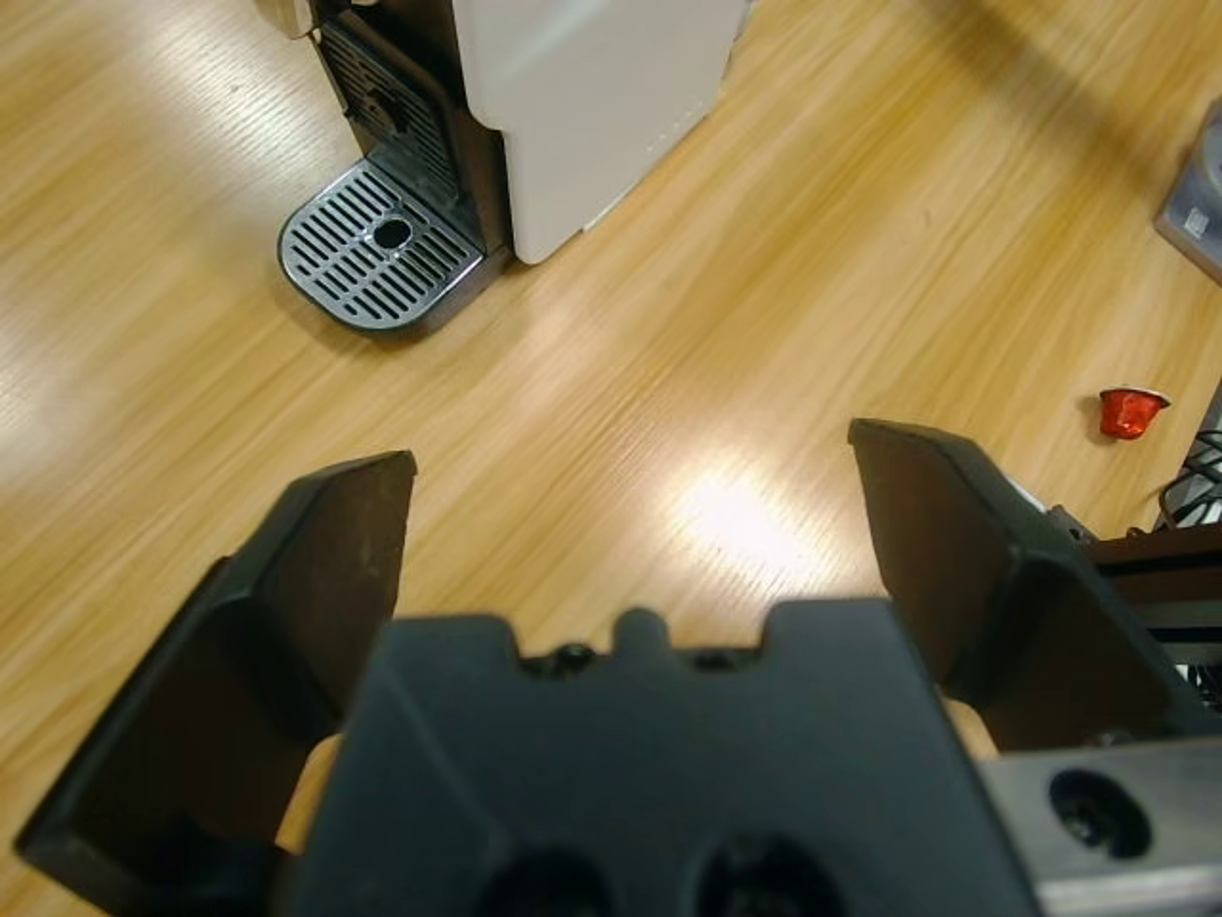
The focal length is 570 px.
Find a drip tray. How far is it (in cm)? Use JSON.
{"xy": [371, 253], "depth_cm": 28.5}
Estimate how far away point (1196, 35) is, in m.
0.475
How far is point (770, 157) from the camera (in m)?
0.367
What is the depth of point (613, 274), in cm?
33.2
